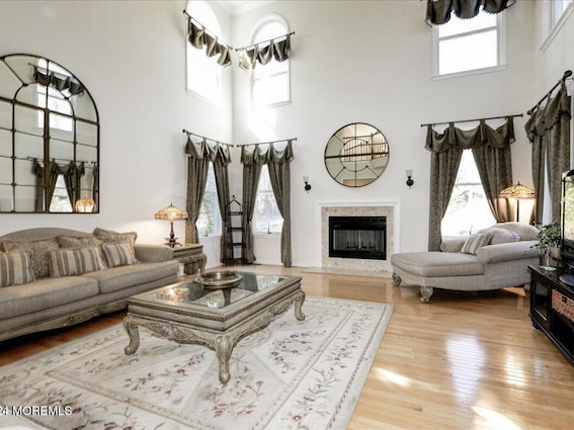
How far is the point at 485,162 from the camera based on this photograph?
5164mm

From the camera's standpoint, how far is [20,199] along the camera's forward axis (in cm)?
361

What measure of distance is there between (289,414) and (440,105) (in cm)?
545

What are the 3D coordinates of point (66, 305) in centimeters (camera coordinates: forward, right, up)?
(307, -206, -84)

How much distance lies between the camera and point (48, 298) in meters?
2.90

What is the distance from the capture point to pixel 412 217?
5.69m

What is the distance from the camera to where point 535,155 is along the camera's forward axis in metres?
4.59

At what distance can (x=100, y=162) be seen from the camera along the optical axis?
14.6 ft

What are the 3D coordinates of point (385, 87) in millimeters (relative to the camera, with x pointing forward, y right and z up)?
(5883, 1809, 2343)

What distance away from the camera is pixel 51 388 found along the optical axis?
2.18 meters

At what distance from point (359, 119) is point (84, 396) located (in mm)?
5633

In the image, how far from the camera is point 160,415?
1.85 m

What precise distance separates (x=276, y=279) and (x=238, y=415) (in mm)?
1417

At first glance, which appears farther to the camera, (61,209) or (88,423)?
(61,209)

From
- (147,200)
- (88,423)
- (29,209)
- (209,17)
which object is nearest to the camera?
(88,423)

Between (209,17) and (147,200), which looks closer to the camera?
(147,200)

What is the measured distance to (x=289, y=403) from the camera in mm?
1942

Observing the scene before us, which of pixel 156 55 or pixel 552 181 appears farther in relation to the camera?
pixel 156 55

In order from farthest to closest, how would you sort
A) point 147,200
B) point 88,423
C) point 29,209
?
1. point 147,200
2. point 29,209
3. point 88,423

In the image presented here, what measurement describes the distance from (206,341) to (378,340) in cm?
152

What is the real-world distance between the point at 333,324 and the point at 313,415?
1.46 meters

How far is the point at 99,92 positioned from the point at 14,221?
6.49 feet

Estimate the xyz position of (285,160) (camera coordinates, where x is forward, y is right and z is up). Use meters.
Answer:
(6.47, -0.01, 1.10)
